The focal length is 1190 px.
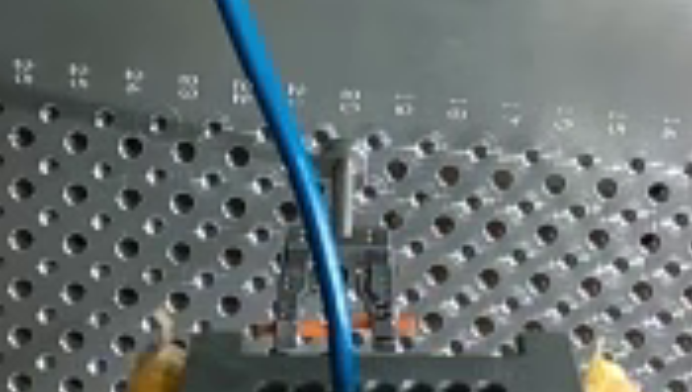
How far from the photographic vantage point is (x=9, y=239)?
0.455m

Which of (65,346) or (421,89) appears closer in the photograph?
(421,89)

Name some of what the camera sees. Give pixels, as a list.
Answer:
- clip-topped post [338, 239]

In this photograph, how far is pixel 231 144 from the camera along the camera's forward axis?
0.444 m

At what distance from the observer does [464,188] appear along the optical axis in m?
0.449

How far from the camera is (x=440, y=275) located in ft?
1.515

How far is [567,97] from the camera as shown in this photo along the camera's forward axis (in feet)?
1.440

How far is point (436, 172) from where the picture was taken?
447 mm

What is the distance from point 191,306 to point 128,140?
2.70 inches

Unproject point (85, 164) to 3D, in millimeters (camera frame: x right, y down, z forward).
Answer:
(-97, -12, 446)

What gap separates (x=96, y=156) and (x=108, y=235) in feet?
0.102

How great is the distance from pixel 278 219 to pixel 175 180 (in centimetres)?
4.1

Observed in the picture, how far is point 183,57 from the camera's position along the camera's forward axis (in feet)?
1.429

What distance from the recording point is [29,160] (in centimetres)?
44.6

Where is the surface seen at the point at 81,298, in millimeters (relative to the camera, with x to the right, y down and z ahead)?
(-103, 40, 464)

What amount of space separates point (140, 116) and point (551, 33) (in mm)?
154
